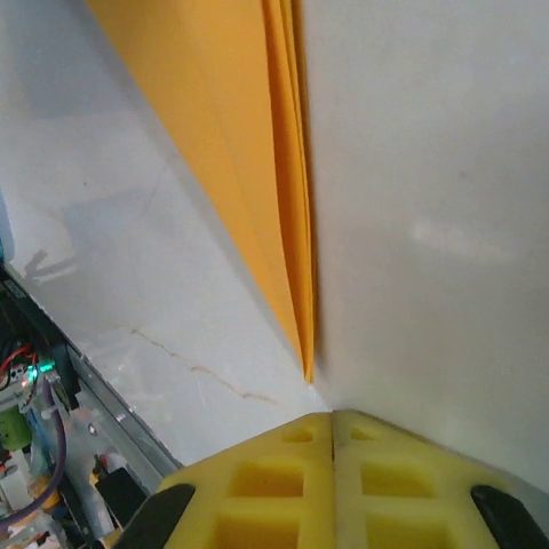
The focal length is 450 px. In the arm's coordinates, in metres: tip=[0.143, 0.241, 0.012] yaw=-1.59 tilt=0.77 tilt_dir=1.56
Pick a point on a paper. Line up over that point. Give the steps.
Paper: pixel (213, 63)
Where the gripper would land: (345, 425)
Gap right in the image ~ -0.031 m
Gap up in the image ~ 0.069 m
Image right, in the arm's axes = (cos(yaw), sin(yaw)) = (cos(-1.59), sin(-1.59)) = (-0.019, -1.000)
Image up, in the arm's axes = (-sin(yaw), cos(yaw)) = (1.000, -0.019)
Move = gap right * image right + gap up * image up = -0.031 * (-0.019, -1.000) + 0.069 * (1.000, -0.019) = (0.070, 0.030) m
Target = tip + move = (0.143, 0.241) + (0.070, 0.030) = (0.213, 0.271) m
Distance to move = sqrt(0.070**2 + 0.030**2) = 0.076 m
Lined up before moving (within 0.02 m)? 0.076 >= 0.02, so no
